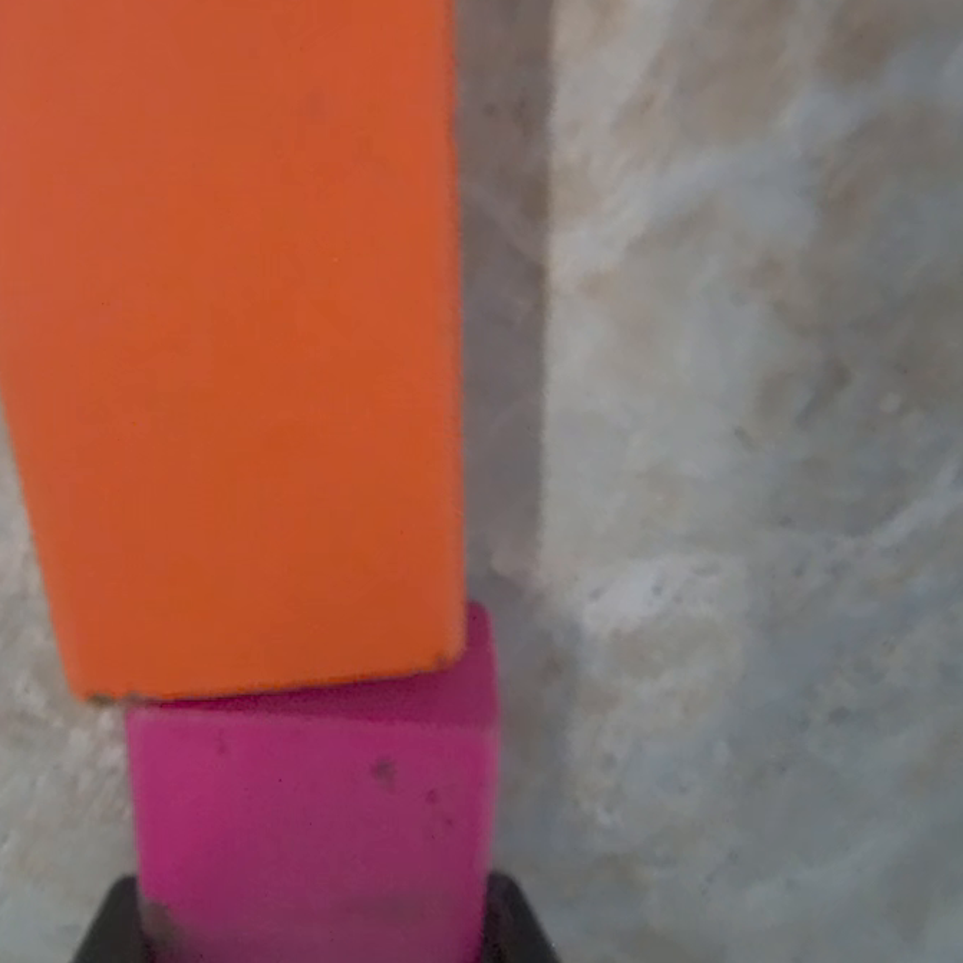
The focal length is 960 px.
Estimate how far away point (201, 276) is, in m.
0.061
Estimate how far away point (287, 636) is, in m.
0.071
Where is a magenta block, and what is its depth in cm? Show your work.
Position in the image: (310, 785)
Edges: (152, 932), (484, 908)
Span in the image = √((484 - 152)² + (932 - 908)²) = 333 px
Real span ≈ 2.8 cm
Depth = focal length × real span / span in the image = 960 × 2.8 / 333 = 8.1 cm
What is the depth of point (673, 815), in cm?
11.0
